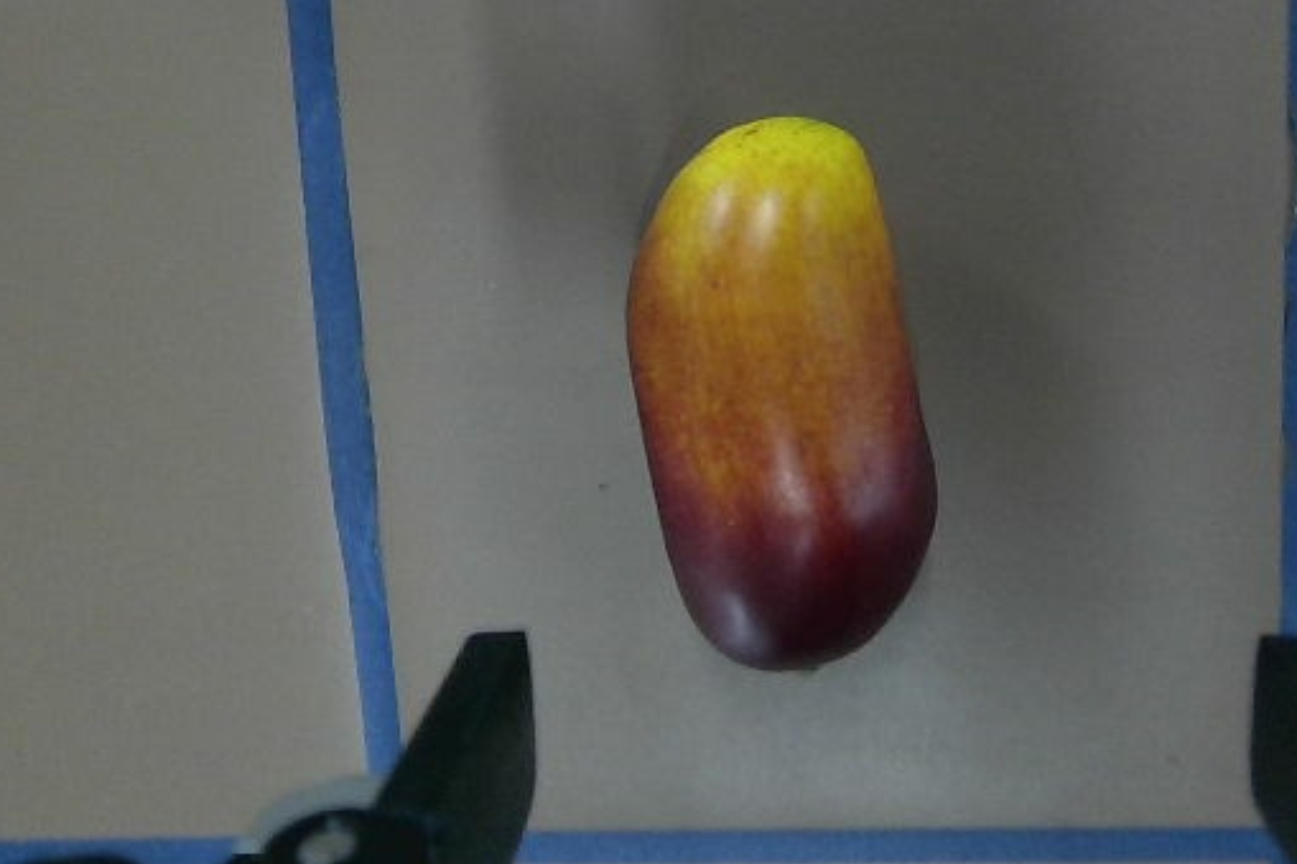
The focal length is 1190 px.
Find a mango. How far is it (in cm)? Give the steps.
Position in the image: (783, 393)
Edges: (728, 130), (827, 661)
Size in the image = √((827 − 728)² + (661 − 130)²) = 540 px
Physical size ≈ 12.4 cm
Distance = focal length × physical size ÷ size in the image = 1190 × 12.4 ÷ 540 = 27.3 cm
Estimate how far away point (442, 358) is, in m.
0.310
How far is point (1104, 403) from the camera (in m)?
0.312
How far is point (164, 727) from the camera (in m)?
0.331
